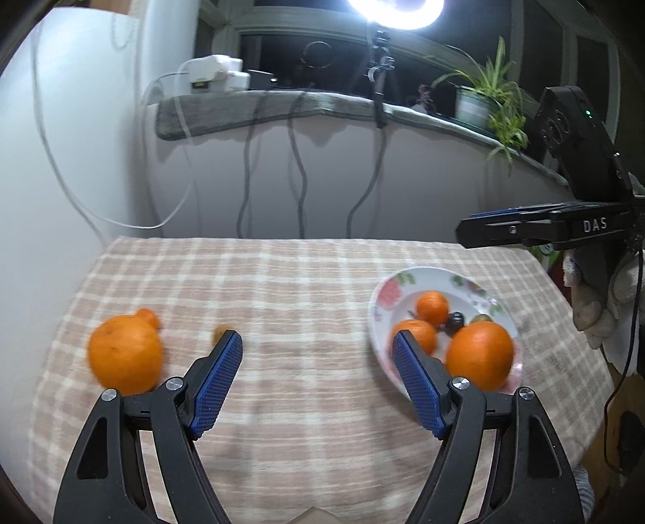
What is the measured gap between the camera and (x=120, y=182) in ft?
1.041

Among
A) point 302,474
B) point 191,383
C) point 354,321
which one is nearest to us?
point 191,383

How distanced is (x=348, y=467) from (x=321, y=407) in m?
0.055

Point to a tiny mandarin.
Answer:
(148, 319)

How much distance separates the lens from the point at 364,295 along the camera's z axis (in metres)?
0.276

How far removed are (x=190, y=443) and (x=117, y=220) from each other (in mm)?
436

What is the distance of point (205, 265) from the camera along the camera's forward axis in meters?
0.285

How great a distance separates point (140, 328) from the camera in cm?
15.7

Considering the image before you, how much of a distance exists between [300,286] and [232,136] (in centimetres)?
31.8

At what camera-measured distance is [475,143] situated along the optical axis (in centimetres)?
43.3

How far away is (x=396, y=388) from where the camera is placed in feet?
0.629

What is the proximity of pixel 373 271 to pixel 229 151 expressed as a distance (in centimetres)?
33.9

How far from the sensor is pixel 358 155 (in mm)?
448

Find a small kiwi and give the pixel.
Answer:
[220, 333]

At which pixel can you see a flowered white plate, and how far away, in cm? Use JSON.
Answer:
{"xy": [383, 294], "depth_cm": 23.6}

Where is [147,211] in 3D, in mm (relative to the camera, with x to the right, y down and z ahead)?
(-366, -121, 432)

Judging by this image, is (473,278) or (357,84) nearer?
(473,278)

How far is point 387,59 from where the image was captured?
1.210ft

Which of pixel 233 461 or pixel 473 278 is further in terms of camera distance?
pixel 473 278

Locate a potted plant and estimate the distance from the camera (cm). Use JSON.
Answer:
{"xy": [484, 105], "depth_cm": 40.9}

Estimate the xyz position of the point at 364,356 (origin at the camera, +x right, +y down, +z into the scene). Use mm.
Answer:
(43, 82, 216)

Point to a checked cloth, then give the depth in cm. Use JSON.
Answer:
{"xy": [282, 290], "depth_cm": 26.9}
